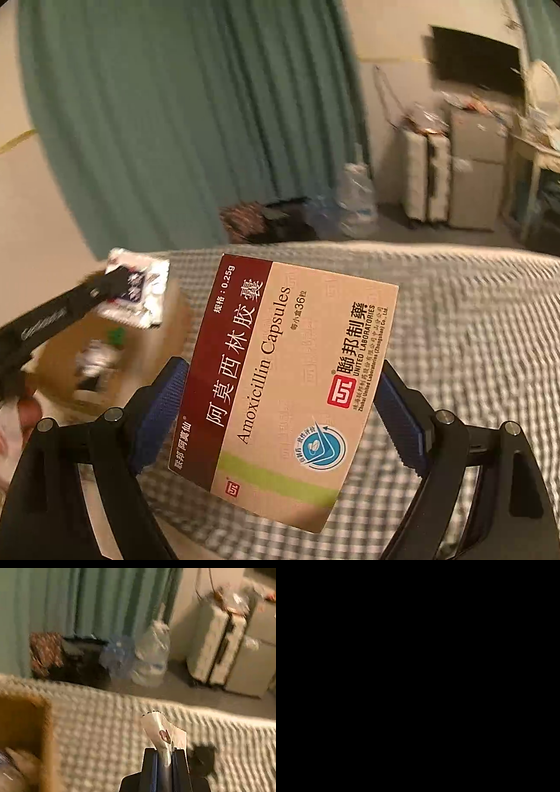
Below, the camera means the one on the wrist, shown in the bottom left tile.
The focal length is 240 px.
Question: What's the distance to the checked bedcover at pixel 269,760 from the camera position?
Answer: 44 centimeters

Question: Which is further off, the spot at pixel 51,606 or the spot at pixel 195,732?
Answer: the spot at pixel 51,606

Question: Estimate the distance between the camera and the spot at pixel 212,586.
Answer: 176 centimeters

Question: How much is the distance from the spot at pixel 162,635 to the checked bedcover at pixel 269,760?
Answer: 118 centimeters

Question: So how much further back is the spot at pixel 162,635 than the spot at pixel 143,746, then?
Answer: 109 centimeters

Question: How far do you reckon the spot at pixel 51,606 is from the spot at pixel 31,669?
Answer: 54 centimeters

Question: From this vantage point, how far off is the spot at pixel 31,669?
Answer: 142 centimeters

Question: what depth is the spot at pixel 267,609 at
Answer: 146 centimeters

